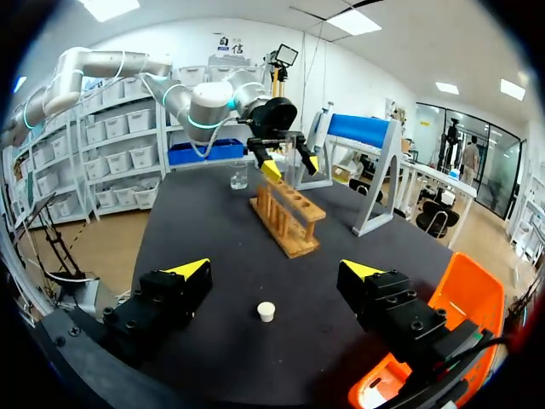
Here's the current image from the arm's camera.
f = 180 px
Between point (382,93) and point (240,331), the object deeper in the scene is point (382,93).
Between point (226,197) and point (225,160), the object deeper in the scene is point (225,160).
Between point (214,321) and point (394,141), the object deeper in the scene is point (394,141).
